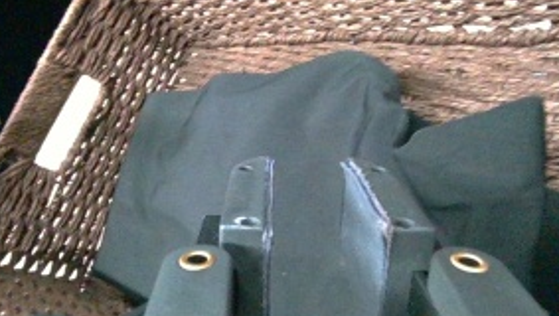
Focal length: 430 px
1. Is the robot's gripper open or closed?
Open
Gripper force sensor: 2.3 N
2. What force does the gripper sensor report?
2.3 N
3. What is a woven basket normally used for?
Storing or carrying things
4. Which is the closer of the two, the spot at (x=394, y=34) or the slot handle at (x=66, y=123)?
the spot at (x=394, y=34)
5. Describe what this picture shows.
A gripper with two jaws is held over a dark grey-green cloth lying in a brown woven basket.
